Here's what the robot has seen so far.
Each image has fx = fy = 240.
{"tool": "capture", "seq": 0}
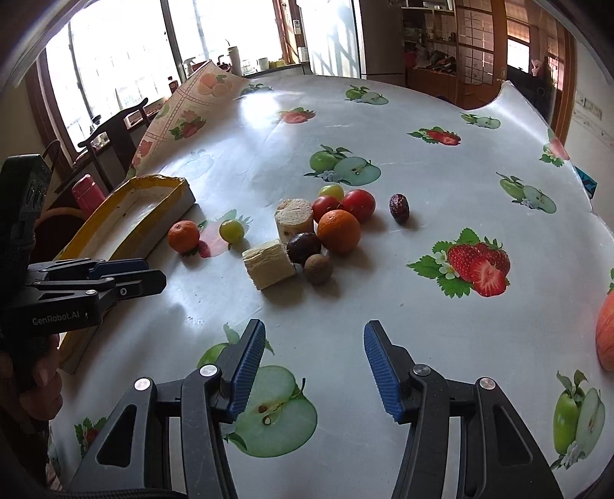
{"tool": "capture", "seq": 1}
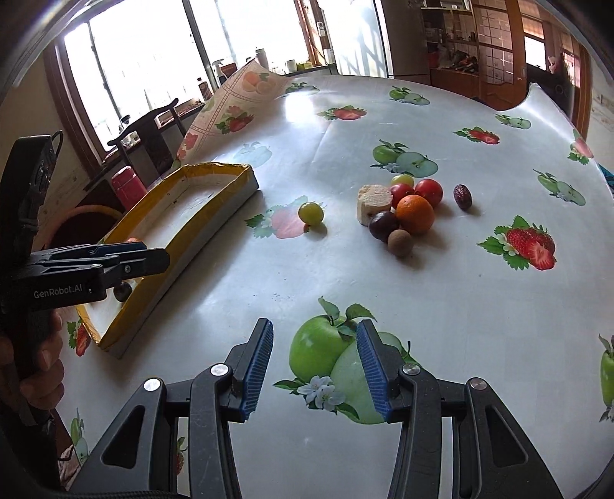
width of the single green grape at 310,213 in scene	0.028m
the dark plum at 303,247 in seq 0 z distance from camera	0.183m
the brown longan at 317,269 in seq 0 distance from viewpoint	0.169m
